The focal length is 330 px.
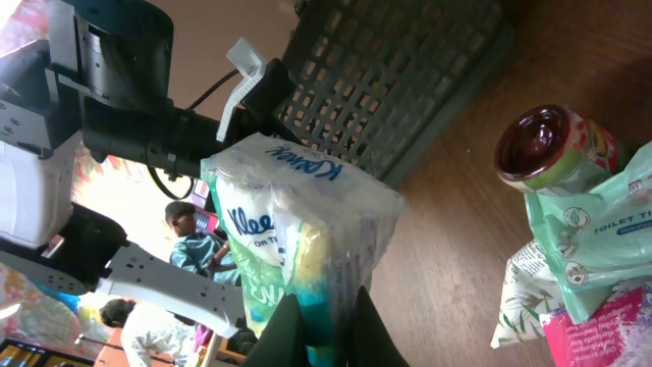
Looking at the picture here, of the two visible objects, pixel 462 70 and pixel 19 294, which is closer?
pixel 462 70

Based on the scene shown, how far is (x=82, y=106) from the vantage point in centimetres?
27.1

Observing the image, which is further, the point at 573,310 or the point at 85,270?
the point at 85,270

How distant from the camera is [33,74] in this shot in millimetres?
254

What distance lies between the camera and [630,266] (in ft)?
0.52

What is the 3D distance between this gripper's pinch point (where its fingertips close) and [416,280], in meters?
0.37

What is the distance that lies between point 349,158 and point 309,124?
0.09 m

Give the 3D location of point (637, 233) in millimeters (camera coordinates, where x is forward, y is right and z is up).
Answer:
(159, 152, -25)

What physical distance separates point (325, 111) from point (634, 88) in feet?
1.12

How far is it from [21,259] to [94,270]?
0.07 meters

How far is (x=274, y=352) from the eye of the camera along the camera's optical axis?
2.37 inches

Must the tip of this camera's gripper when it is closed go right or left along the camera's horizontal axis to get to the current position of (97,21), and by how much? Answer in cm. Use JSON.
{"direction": "left", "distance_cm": 14.8}

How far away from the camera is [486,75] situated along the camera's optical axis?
48.0 centimetres

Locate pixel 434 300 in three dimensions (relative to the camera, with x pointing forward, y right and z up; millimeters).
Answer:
(385, 130, -137)

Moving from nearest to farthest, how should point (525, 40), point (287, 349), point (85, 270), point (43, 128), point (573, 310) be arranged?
point (287, 349) → point (573, 310) → point (43, 128) → point (85, 270) → point (525, 40)

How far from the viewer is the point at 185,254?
87.58 inches

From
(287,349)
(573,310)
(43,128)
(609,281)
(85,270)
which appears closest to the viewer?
(287,349)

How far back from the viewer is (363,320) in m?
0.07

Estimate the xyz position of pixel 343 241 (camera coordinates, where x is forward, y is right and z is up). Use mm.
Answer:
(79, 5, -14)

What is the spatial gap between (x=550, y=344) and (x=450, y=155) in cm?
31.8

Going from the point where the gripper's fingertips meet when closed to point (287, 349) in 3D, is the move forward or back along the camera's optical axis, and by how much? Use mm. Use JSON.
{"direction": "back", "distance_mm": 33}

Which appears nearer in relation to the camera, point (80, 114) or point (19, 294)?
point (80, 114)

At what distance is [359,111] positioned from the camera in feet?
1.63

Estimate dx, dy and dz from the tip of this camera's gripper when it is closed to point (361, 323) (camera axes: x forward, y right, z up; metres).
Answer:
(-0.025, 0.008, 0.005)

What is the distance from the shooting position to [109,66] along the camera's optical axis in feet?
0.74

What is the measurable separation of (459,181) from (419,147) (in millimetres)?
131

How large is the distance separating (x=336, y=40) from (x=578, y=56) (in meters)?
0.27
